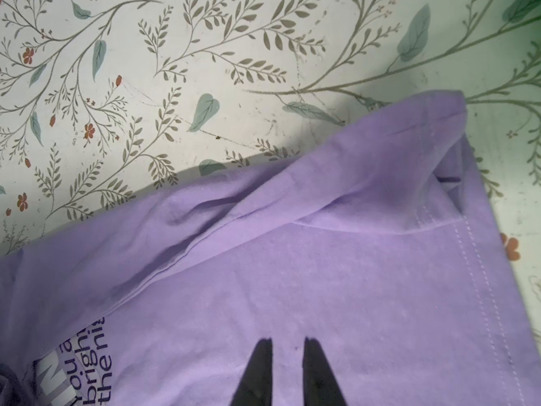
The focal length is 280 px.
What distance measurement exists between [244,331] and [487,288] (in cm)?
15.6

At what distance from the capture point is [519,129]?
0.459ft

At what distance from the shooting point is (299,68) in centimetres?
18.4

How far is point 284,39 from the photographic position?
0.613 ft

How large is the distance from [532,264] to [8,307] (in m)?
0.42

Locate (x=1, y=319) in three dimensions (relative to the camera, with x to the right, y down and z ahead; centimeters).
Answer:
(-25.7, 10.5, 28.9)

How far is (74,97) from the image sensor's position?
0.856 ft

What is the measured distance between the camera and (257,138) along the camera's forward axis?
196mm

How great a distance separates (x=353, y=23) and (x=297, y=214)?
119 millimetres

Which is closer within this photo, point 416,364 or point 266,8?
point 416,364

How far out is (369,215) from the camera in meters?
0.16

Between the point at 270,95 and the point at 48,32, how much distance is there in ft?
0.77

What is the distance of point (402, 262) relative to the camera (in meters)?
0.16

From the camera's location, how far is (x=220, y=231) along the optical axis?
20.0 cm

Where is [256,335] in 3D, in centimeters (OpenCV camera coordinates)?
(-1.0, 8.8, 20.1)

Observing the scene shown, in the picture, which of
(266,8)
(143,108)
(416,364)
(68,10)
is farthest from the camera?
(68,10)

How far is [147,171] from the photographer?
233 mm

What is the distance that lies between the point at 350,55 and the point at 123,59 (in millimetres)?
187

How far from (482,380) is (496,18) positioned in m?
0.19

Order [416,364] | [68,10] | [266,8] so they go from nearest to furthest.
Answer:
[416,364] < [266,8] < [68,10]

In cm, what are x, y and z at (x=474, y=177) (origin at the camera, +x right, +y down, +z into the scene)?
(11.5, -1.4, 14.8)

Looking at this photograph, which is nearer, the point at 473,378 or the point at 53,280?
the point at 473,378

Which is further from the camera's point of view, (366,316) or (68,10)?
(68,10)
